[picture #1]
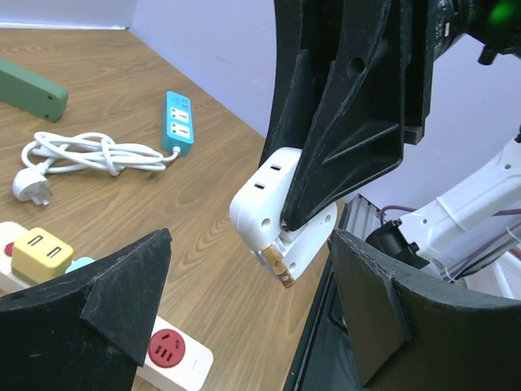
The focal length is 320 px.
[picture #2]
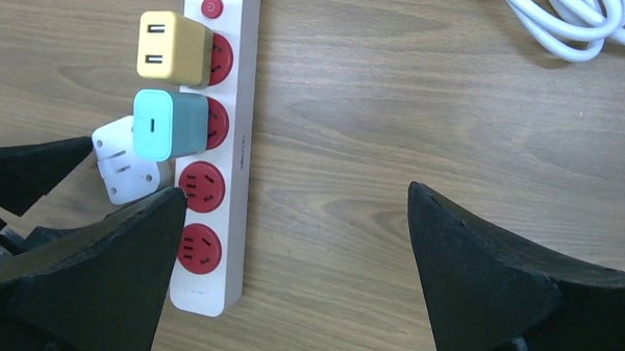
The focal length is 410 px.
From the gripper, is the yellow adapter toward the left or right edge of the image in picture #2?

left

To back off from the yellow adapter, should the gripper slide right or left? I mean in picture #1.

right

